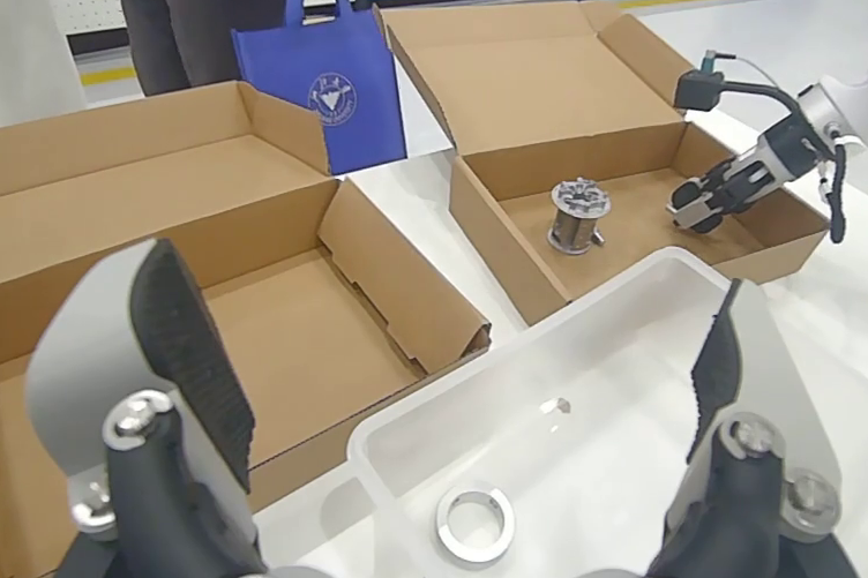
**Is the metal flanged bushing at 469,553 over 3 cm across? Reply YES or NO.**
YES

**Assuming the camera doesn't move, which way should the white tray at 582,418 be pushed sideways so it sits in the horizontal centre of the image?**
left

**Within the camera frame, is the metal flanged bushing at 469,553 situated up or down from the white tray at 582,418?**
down

